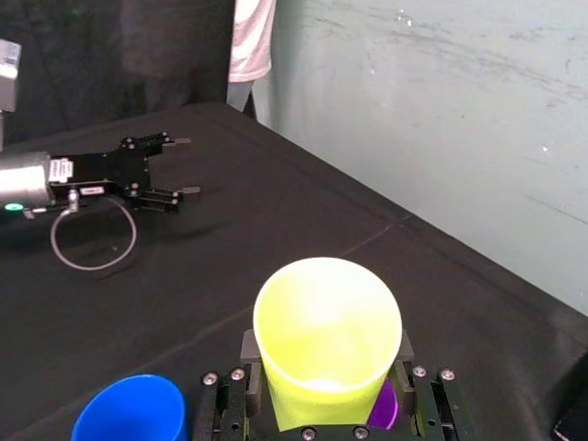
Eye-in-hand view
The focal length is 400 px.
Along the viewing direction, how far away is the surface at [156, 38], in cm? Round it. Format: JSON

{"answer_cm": 79}

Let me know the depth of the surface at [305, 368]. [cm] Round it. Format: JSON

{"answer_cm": 20}

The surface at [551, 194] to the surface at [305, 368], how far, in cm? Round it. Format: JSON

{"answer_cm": 62}

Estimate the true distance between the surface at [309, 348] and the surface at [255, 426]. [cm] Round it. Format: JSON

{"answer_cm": 16}

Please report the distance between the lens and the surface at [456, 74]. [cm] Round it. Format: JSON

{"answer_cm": 71}

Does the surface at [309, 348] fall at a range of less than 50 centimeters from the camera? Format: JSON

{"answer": true}

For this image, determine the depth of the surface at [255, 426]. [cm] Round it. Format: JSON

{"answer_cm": 32}

